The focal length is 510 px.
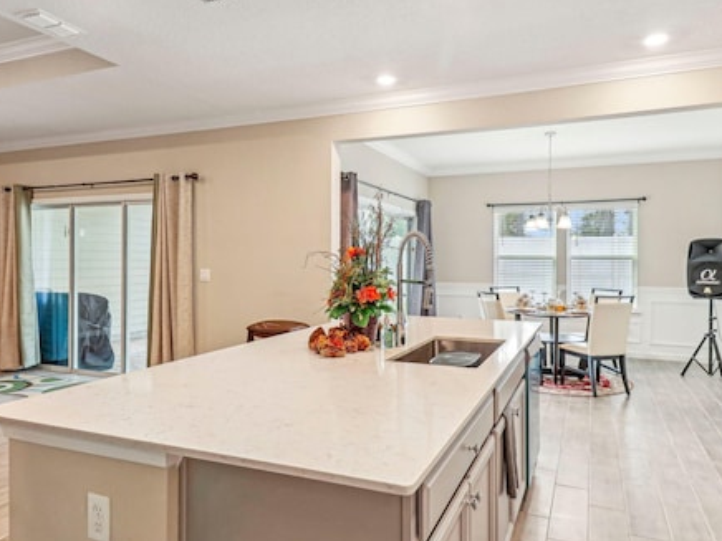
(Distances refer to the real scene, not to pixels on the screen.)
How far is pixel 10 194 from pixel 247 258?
3.32 metres

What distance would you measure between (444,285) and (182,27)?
18.9 ft

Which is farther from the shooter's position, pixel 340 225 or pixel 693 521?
pixel 340 225

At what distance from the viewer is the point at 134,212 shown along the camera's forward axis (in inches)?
222

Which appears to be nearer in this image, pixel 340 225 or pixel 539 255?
pixel 340 225

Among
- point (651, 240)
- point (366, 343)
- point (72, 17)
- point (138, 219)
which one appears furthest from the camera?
point (651, 240)

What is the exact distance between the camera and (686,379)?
18.2 ft

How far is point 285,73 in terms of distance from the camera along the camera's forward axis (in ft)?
12.4

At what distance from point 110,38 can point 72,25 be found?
23cm

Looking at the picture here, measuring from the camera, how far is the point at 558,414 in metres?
4.35

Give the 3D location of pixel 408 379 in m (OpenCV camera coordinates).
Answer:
(0.17, 0.39, 1.86)

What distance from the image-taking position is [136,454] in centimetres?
131

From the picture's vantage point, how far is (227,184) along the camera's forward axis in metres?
4.97

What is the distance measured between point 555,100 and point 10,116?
4.94m

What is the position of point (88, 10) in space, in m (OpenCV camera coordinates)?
(-1.50, -1.44, 2.83)

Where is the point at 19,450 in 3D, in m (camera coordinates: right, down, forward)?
(-0.96, 0.51, 1.49)

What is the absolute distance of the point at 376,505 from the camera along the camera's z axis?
3.73ft

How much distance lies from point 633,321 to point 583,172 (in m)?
2.13

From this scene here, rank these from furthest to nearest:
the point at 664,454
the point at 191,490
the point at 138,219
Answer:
1. the point at 138,219
2. the point at 664,454
3. the point at 191,490

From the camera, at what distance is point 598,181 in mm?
6952

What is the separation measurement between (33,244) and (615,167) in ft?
24.5

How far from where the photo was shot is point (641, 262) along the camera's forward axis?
6.76 m

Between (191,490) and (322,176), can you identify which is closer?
(191,490)
